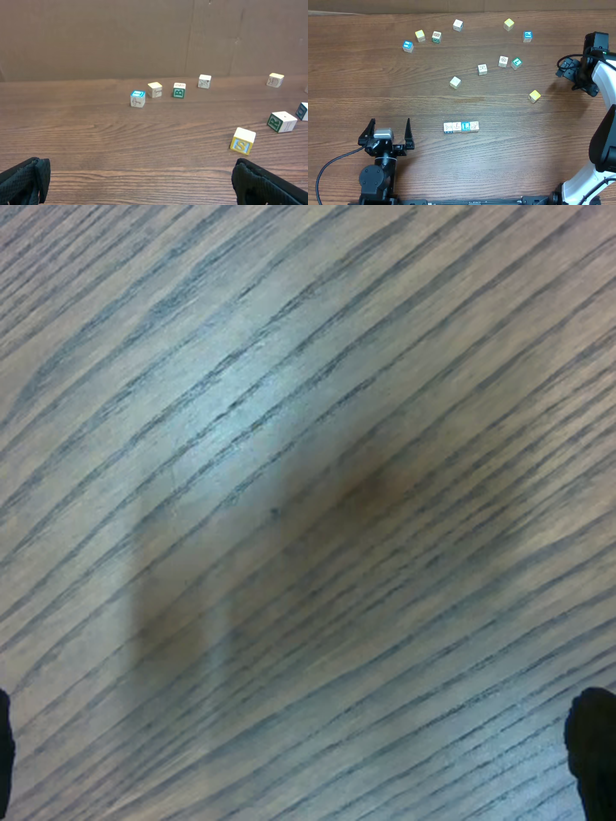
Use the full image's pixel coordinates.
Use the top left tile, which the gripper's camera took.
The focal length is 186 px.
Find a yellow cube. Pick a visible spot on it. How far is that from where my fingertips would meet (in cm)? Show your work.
Where the fingertips would meet: at (132, 168), depth ≈ 9.5 cm
Yellow cube: at (243, 141), depth ≈ 31.0 cm
Forward = object depth − fingertip depth = 31.0 − 9.5 = 21.5 cm
Right of the fingertips ≈ 18.5 cm
Down from the fingertips ≈ 3.1 cm
Straight-line distance = √(forward² + right² + down²) = √(21.5² + 18.5² + 3.1²) = 28.5 cm
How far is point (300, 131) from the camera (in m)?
0.364
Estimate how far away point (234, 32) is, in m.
0.554
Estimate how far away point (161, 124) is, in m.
0.400
